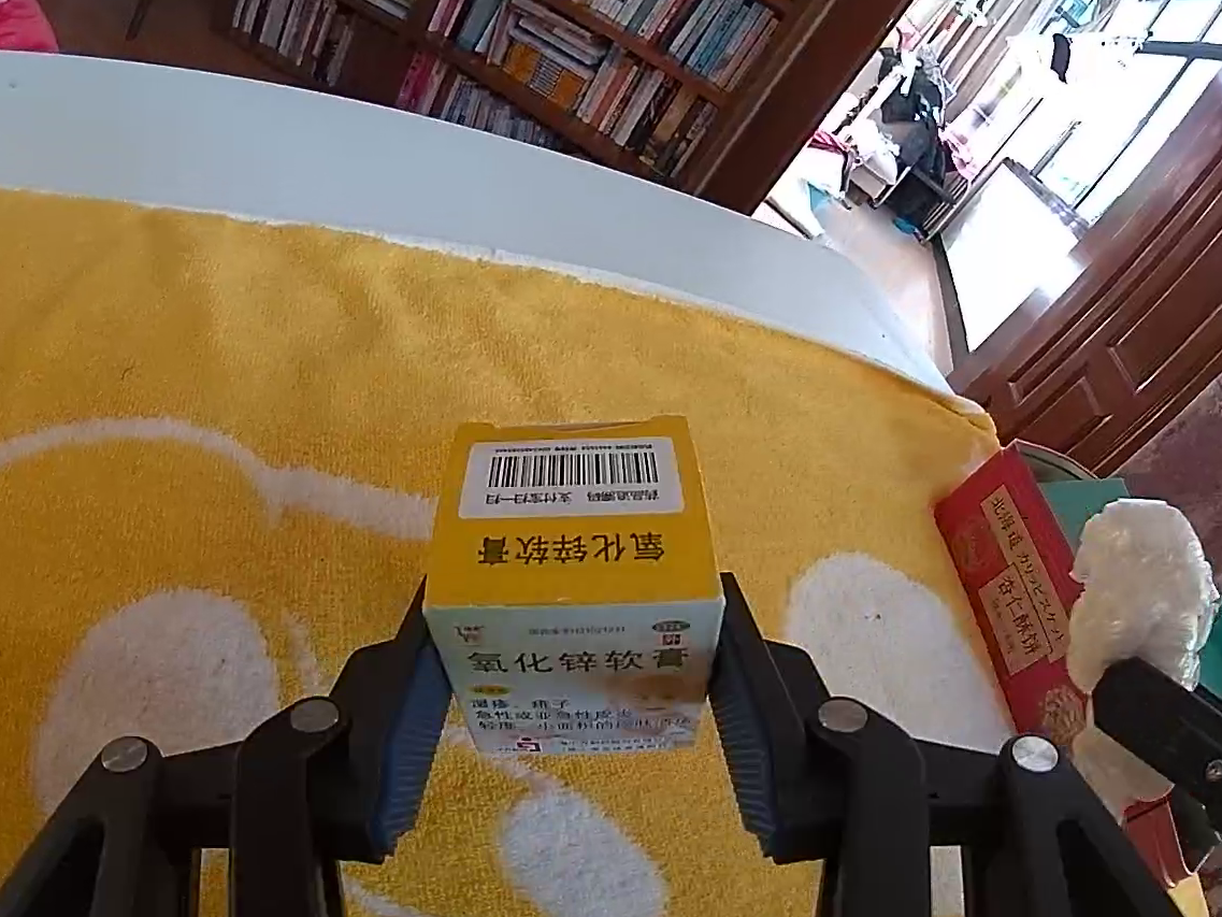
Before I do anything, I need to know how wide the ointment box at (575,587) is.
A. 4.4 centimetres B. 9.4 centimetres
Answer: A.
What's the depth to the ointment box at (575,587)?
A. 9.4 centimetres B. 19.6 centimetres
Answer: A.
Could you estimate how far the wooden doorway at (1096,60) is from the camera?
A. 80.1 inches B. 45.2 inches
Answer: A.
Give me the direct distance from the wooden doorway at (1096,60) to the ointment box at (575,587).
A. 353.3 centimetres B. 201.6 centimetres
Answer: A.
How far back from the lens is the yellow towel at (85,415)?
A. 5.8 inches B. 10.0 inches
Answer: A.
